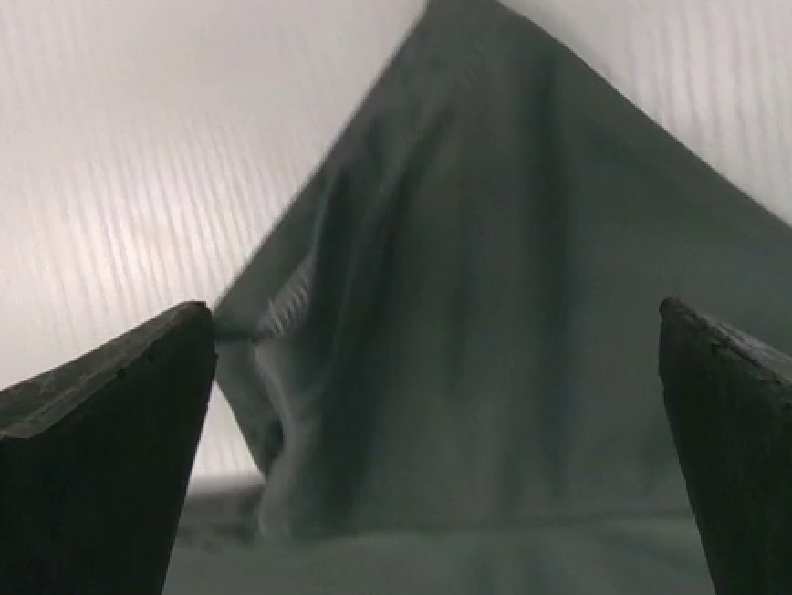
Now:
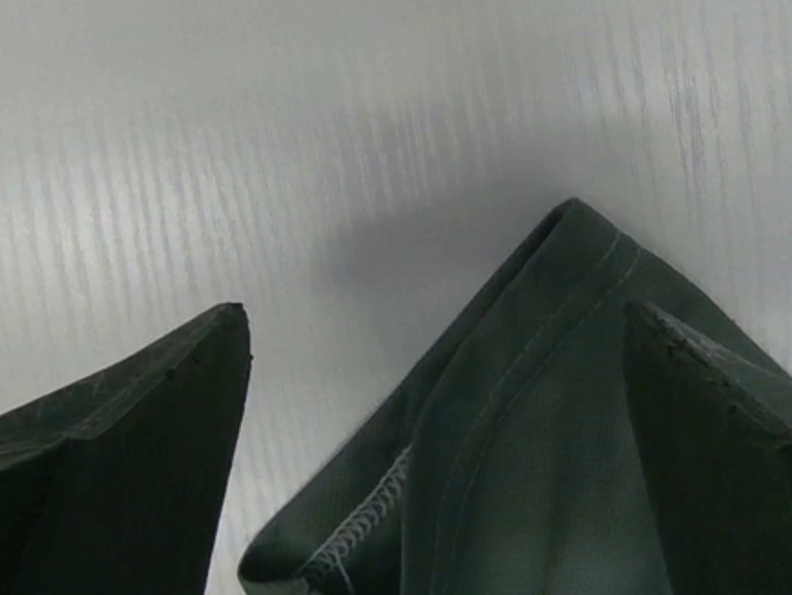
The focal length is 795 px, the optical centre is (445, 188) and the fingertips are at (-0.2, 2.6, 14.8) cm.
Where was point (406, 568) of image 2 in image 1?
[335, 327]
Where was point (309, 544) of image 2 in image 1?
[256, 311]
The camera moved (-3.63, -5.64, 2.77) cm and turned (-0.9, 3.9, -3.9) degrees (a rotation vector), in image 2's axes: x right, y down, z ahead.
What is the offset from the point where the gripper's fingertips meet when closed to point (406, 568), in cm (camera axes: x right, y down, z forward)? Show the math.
In image 1: (335, 327)
Lens distortion: small
Corrected for the turn = (335, 327) rotated by (0.9, -3.9, 3.9) degrees = (271, 306)
Shift in y = 306 − 568 = -262 px
Pixels from centre = 306 − 188 = 118 px
Depth = (focal length × move down − pixels from centre × move ahead) ÷ shift = (795 × (-5.64) − 118 × 2.77) ÷ (-262) = (-4483.8 − 326.86) ÷ (-262) = -4810.66 ÷ (-262) = 18.4 cm
Right of the camera = (x − centre x) × depth ÷ focal length = (406 − 445) × 18.4 ÷ 795 = -0.9 cm
Down from the camera = (y − centre y) × depth ÷ focal length = (568 − 188) × 18.4 ÷ 795 = 8.8 cm
Offset = (right, down, depth) − fingertips = (-0.9, 8.8, 18.4) − (-0.2, 2.6, 14.8) = (-0.7, 6.2, 3.6) cm
Between the fingers? no
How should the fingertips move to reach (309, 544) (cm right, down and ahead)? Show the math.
In image 1: (256, 311)
Lens distortion: small
Corrected for the turn = (256, 311) rotated by (0.9, -3.9, 3.9) degrees = (191, 285)
Shift in y = 285 − 544 = -259 px
Pixels from centre = 285 − 188 = 97 px
Depth = (focal length × move down − pixels from centre × move ahead) ÷ shift = (795 × (-5.64) − 97 × 2.77) ÷ (-259) = (-4483.8 − 268.69) ÷ (-259) = -4752.49 ÷ (-259) = 18.3 cm
Right of the camera = (x − centre x) × depth ÷ focal length = (309 − 445) × 18.3 ÷ 795 = -3.1 cm
Down from the camera = (y − centre y) × depth ÷ focal length = (544 − 188) × 18.3 ÷ 795 = 8.2 cm
Offset = (right, down, depth) − fingertips = (-3.1, 8.2, 18.3) − (-0.2, 2.6, 14.8) = (-2.9, 5.6, 3.5) cm
Between the fingers? no
